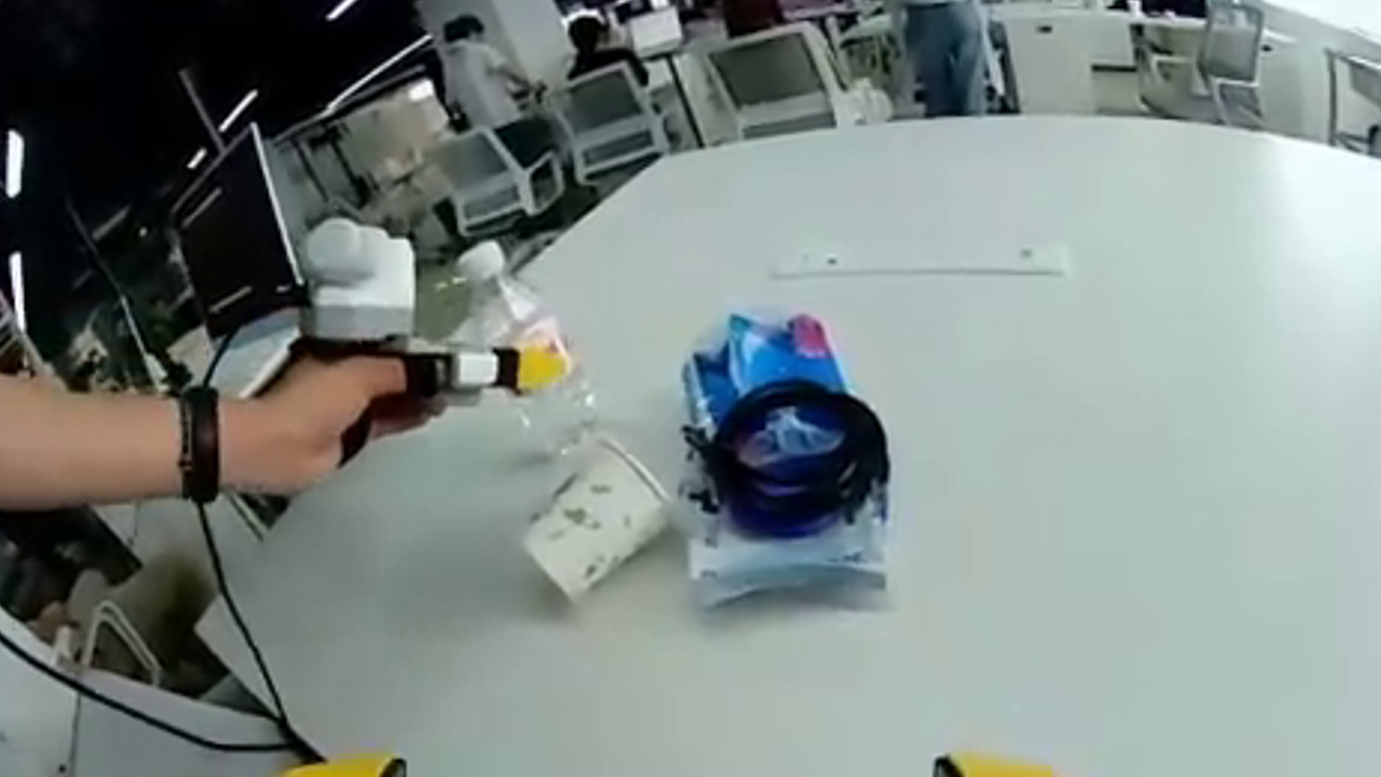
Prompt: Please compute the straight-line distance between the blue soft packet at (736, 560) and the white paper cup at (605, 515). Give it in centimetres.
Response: About 7.7 centimetres.

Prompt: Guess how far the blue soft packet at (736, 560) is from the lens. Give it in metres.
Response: 0.339 metres, roughly.

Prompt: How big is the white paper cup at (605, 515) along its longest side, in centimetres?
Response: Approximately 8.1 centimetres.

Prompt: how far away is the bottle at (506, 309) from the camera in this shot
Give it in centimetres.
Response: About 44.5 centimetres from the camera.

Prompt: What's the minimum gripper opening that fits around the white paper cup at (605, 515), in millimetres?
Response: 55 millimetres or so.

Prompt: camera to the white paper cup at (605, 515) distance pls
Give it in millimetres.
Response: About 354 millimetres.

